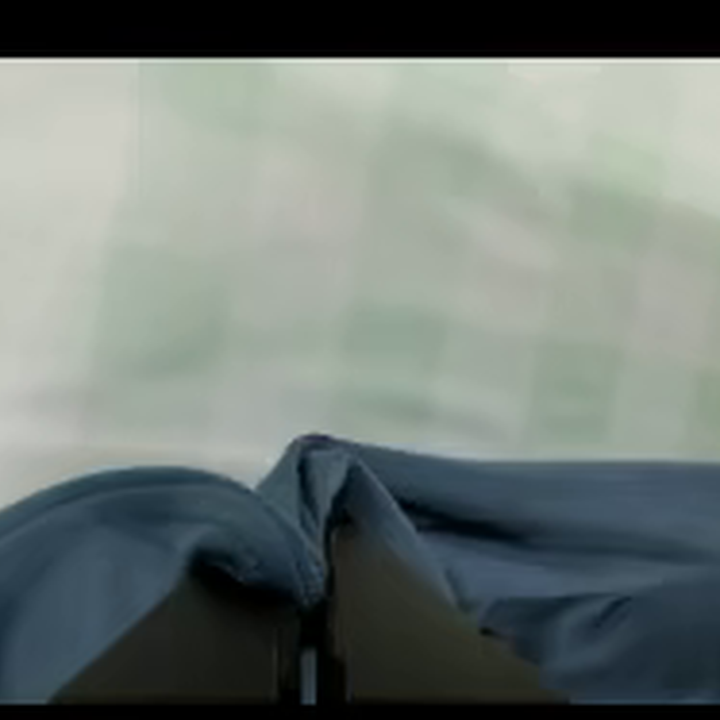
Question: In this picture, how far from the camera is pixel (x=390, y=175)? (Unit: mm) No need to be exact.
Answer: 301

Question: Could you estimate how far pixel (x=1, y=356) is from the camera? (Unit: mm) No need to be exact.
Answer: 255

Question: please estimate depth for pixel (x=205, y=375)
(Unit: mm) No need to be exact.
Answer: 282

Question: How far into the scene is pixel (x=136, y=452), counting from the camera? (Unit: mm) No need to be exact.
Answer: 275

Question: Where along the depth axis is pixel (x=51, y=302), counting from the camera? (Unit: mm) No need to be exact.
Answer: 259

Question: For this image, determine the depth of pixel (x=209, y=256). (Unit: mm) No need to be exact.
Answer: 279

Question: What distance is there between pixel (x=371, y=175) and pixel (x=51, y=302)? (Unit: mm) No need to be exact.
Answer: 108

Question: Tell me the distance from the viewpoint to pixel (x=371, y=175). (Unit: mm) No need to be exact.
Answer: 298

